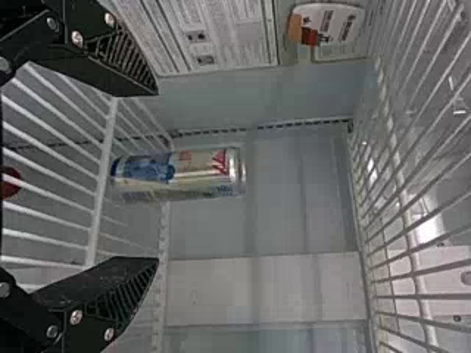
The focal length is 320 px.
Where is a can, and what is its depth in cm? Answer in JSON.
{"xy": [190, 174], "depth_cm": 31.6}
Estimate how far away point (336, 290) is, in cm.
41.0
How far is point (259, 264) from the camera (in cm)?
43.3
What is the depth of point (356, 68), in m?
0.371
